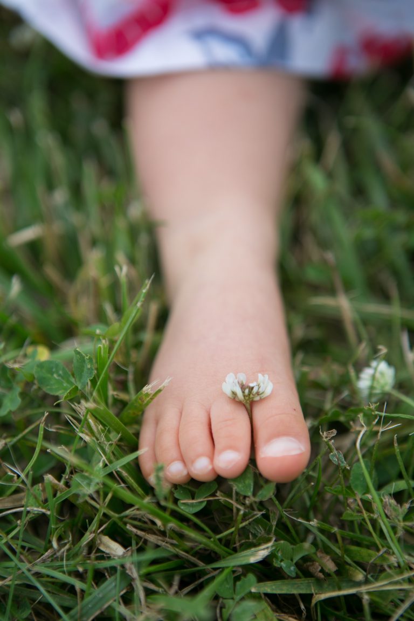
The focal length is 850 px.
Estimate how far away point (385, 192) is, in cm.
39.6
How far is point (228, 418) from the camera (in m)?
0.267
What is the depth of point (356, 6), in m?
0.395
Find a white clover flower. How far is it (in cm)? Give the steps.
Position in the image: (246, 388)
Opposite edges: (221, 387), (271, 388)
Apparent size = √((271 - 221)² + (388 - 387)²) = 50 px
Physical size ≈ 1.6 cm
Depth = focal length × physical size / apparent size = 850 × 1.6 / 50 = 27.2 cm
